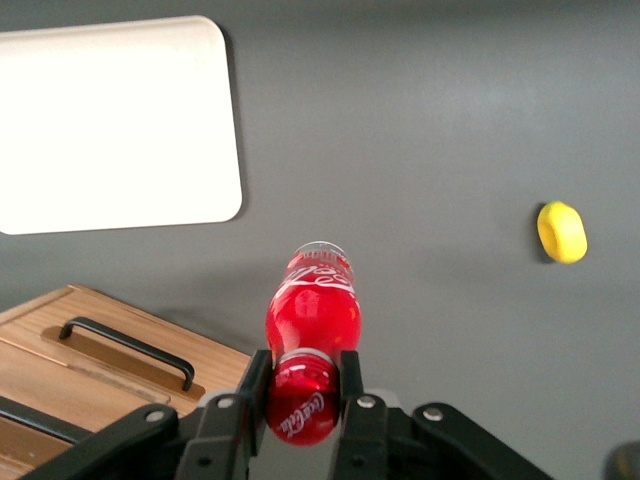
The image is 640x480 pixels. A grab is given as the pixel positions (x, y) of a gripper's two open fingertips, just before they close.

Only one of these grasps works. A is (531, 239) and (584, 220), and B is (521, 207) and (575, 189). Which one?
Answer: A

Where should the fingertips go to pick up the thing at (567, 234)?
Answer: [[539, 256], [577, 207]]

